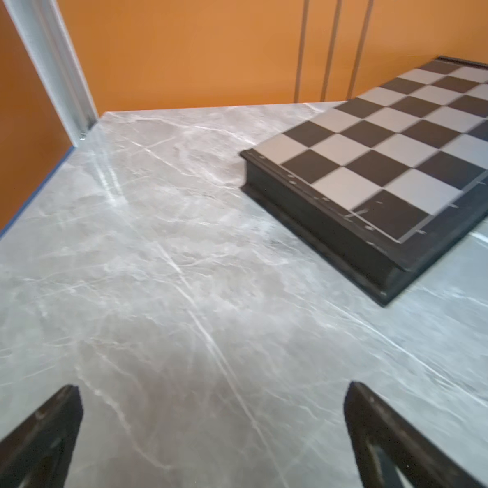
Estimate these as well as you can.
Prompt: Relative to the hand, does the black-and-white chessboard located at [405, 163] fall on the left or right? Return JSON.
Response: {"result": "right"}

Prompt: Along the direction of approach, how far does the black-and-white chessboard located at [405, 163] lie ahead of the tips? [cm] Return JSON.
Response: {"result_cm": 15.6}

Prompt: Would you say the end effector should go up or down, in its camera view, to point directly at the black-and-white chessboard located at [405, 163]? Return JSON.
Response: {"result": "up"}

